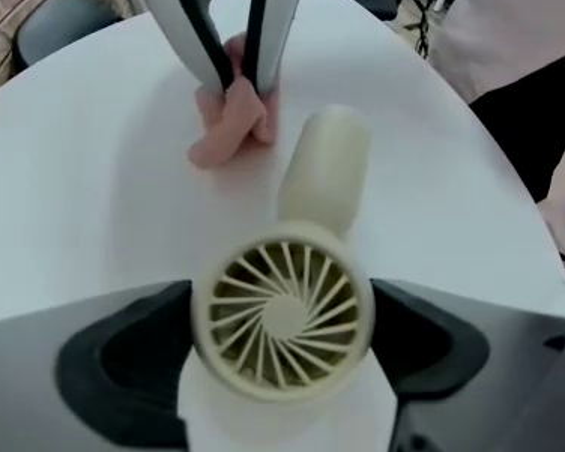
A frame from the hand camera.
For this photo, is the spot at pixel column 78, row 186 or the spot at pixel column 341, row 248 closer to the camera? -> The spot at pixel column 341, row 248 is the nearer one.
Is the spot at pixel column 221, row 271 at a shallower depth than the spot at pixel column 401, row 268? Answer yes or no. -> yes
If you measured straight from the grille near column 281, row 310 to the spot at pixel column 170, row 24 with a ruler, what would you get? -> Around 15.6cm.
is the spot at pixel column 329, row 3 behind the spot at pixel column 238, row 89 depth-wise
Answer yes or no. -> yes
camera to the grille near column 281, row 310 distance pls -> The grille near column 281, row 310 sits about 9.7cm away.
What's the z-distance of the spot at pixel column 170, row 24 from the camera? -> That's 8.3cm.
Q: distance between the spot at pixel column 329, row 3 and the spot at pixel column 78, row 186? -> That's roughly 34.1cm.
